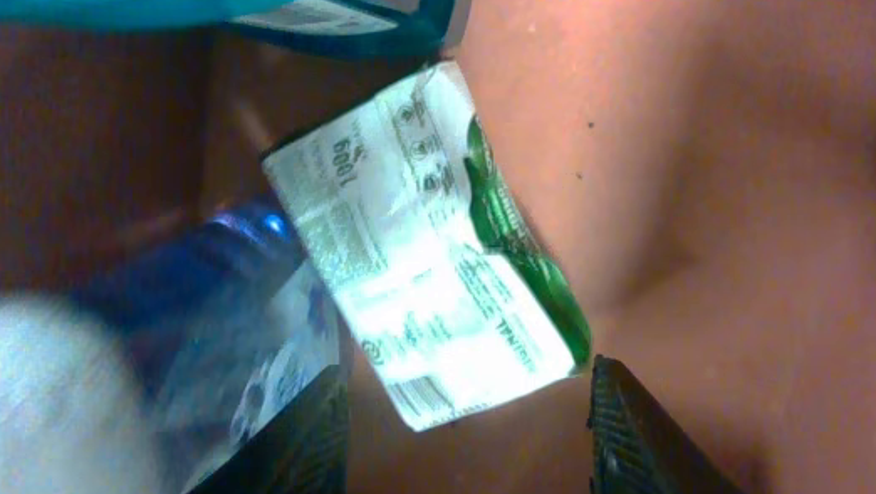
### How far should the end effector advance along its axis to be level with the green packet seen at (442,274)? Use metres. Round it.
roughly 0.04 metres

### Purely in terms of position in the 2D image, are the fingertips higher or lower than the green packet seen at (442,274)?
lower

